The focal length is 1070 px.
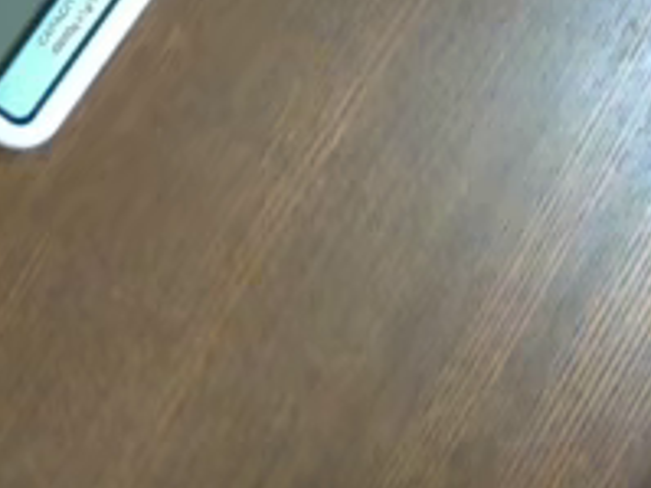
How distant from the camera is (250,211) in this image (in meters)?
0.321

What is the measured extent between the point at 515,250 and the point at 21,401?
6.05 inches

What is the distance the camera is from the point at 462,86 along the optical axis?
0.340 metres

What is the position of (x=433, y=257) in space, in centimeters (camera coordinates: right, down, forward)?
(3.0, 0.4, 33.5)

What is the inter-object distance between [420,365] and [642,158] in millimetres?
93

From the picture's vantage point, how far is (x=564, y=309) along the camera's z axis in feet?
1.129

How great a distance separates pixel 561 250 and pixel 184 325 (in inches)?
4.54

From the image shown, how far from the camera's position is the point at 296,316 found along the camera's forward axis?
1.060 feet

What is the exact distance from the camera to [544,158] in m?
0.345

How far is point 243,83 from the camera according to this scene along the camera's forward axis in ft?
1.059

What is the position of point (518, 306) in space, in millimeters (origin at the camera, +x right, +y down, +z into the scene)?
(54, 18, 341)

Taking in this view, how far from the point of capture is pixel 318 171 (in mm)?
327

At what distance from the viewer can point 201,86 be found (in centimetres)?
31.9

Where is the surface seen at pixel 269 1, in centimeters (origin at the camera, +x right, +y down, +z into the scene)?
(-1.7, -7.4, 32.6)

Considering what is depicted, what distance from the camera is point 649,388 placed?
0.350m
